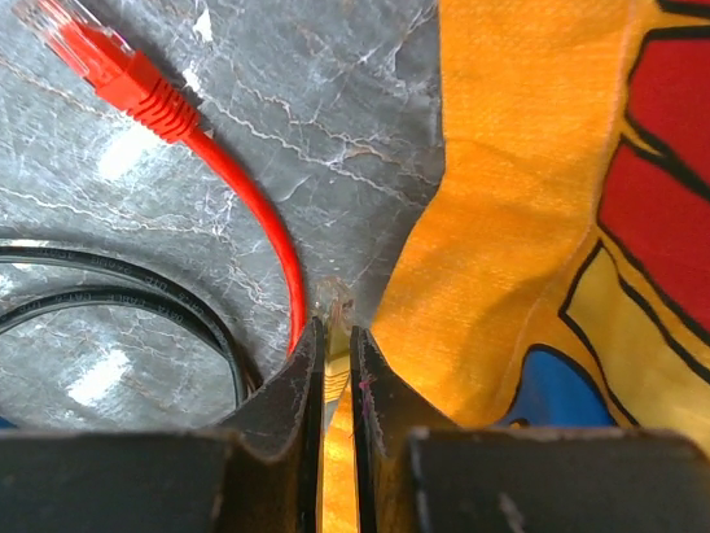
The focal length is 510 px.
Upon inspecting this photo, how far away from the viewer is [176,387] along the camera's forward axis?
0.21 meters

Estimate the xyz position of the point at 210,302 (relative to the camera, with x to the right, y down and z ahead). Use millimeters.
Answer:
(-53, 13, 185)

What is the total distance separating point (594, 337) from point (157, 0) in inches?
5.27

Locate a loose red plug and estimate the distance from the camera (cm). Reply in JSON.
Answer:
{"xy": [103, 62], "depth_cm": 11.2}

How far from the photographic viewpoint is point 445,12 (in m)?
0.13

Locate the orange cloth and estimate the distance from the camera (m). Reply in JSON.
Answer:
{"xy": [542, 173], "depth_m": 0.140}

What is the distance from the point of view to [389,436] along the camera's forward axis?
0.07 meters

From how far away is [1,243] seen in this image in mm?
155

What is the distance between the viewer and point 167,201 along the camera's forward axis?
0.507ft

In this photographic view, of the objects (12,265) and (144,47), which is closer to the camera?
(144,47)

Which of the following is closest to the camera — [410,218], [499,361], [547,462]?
[547,462]

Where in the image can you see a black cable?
[90,302]

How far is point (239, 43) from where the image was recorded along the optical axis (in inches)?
5.01

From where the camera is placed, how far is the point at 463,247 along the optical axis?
0.481ft

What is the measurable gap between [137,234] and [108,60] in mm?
63

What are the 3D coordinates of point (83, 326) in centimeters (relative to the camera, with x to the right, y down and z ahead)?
(-9.9, 2.2, 18.3)

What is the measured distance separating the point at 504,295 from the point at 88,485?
0.420 ft

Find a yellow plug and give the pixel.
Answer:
(345, 302)

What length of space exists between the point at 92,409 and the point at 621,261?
20.9cm

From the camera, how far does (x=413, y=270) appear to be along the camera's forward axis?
153 mm

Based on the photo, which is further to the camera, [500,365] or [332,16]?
[500,365]
